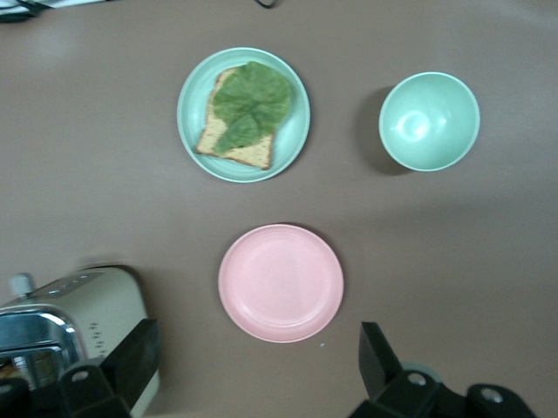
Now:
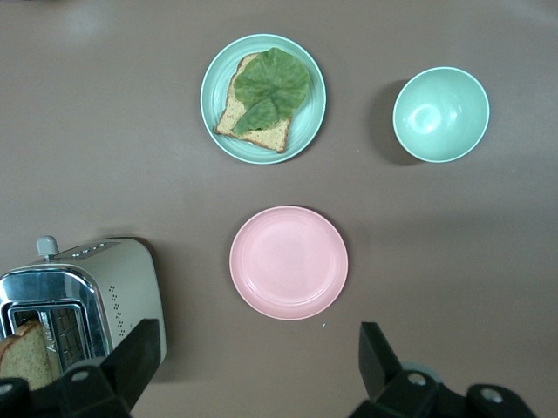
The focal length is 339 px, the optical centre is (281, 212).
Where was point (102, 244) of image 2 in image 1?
[83, 276]
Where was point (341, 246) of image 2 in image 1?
[335, 262]
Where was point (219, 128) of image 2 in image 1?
[199, 147]
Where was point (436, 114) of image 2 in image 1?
[424, 121]
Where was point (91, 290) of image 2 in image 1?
[71, 330]
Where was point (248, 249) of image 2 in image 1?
[238, 271]
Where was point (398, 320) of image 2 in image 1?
[399, 335]
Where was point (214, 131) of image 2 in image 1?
[195, 150]
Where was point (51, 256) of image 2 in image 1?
[26, 294]
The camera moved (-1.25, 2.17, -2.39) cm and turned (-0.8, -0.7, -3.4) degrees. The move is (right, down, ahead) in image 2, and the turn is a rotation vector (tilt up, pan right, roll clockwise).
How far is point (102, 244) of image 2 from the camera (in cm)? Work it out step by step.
Match in image 1: (83, 276)
Lens distortion: small
Without the rotation = (83, 276) rotated by (0.8, 0.7, 3.4) degrees = (86, 259)
Parallax in x = 86 − 102 = -16 px
Pixels from centre = 86 − 281 = -195 px
Depth = (focal length × move right − pixels from centre × move ahead) / parallax = (339 × (-1.25) − (-195) × (-2.39)) / (-16) = (-423.75 − 466.05) / (-16) = -889.8 / (-16) = 55.6 cm
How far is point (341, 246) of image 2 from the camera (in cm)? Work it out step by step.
Match in image 1: (335, 262)
Lens distortion: small
Without the rotation = (335, 262) rotated by (0.8, 0.7, 3.4) degrees = (336, 261)
Parallax in y = 261 − 246 = 15 px
Pixels from centre = 261 − 212 = 49 px
Depth = (focal length × move down − pixels from centre × move ahead) / parallax = (339 × 2.17 − 49 × (-2.39)) / 15 = (735.63 − (-117.11)) / 15 = 852.74 / 15 = 56.8 cm
